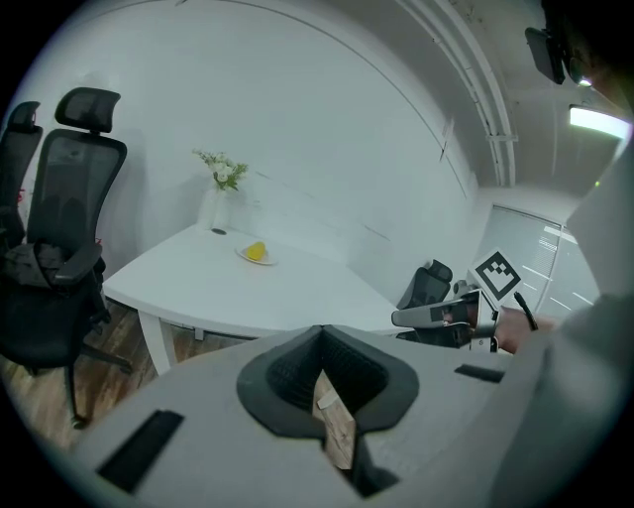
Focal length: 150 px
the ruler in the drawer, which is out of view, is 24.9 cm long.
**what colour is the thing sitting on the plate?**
yellow

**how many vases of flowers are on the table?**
just one

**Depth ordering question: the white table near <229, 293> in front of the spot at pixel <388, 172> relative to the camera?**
yes

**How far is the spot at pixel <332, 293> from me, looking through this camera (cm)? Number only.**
54.1

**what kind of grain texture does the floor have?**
wood

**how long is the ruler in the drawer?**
24.9 cm

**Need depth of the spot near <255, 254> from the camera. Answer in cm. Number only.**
49.2

